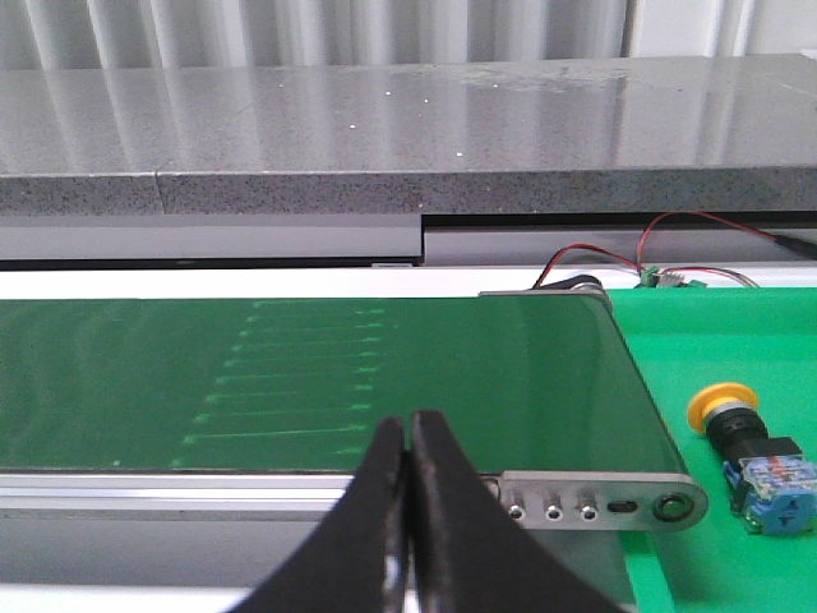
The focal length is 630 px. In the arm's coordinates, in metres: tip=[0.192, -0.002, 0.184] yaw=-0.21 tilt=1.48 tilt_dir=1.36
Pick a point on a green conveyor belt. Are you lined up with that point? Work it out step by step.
Green conveyor belt: pixel (382, 369)
Spot straight below the gripper: below the picture
Offset right in the picture ~ -0.020 m
Offset up in the picture ~ 0.182 m
Picture right, in the arm's axes = (cos(yaw), sin(yaw)) = (cos(-0.21), sin(-0.21)) = (0.978, -0.208)
Picture up, in the arm's axes = (-sin(yaw), cos(yaw)) = (0.208, 0.978)
Move = offset right * picture right + offset up * picture up = -0.020 * (0.978, -0.208) + 0.182 * (0.208, 0.978) = (0.018, 0.182) m
New position = tip + move = (0.192, -0.002) + (0.018, 0.182) = (0.210, 0.180) m
Length of the move = sqrt(0.018**2 + 0.182**2) = 0.183 m
Lined up (within 0.02 m)? 0.183 >= 0.02, so no
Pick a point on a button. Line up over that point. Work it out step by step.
Button: pixel (748, 452)
Spot straight below the gripper: below the picture
Offset right in the picture ~ 0.161 m
Offset up in the picture ~ 0.159 m
Picture right, in the arm's axes = (cos(yaw), sin(yaw)) = (cos(-0.21), sin(-0.21)) = (0.978, -0.208)
Picture up, in the arm's axes = (-sin(yaw), cos(yaw)) = (0.208, 0.978)
Move = offset right * picture right + offset up * picture up = 0.161 * (0.978, -0.208) + 0.159 * (0.208, 0.978) = (0.191, 0.122) m
New position = tip + move = (0.192, -0.002) + (0.191, 0.122) = (0.383, 0.120) m
Length of the move = sqrt(0.191**2 + 0.122**2) = 0.227 m
Lined up to begin with (within 0.02 m)? 0.227 >= 0.02, so no
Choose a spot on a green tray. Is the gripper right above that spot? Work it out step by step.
Green tray: pixel (714, 333)
Spot straight below the gripper: below the picture
Offset right in the picture ~ 0.210 m
Offset up in the picture ~ 0.305 m
Picture right, in the arm's axes = (cos(yaw), sin(yaw)) = (cos(-0.21), sin(-0.21)) = (0.978, -0.208)
Picture up, in the arm's axes = (-sin(yaw), cos(yaw)) = (0.208, 0.978)
Move = offset right * picture right + offset up * picture up = 0.210 * (0.978, -0.208) + 0.305 * (0.208, 0.978) = (0.269, 0.255) m
New position = tip + move = (0.192, -0.002) + (0.269, 0.255) = (0.461, 0.253) m
Length of the move = sqrt(0.269**2 + 0.255**2) = 0.371 m
Lined up (within 0.02 m)? 0.371 >= 0.02, so no
